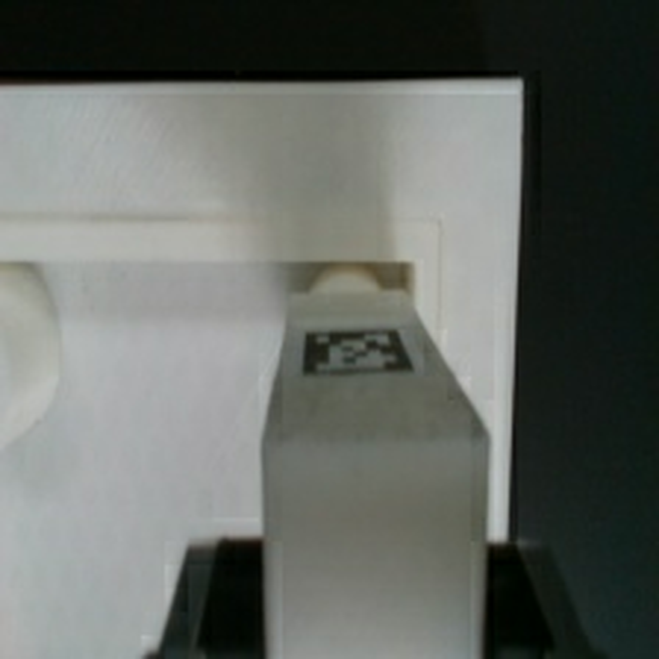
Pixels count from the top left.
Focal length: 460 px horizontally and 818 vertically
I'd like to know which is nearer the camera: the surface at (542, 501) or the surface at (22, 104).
The surface at (22, 104).
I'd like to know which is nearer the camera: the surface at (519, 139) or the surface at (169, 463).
The surface at (519, 139).
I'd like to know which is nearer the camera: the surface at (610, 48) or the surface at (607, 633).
The surface at (610, 48).
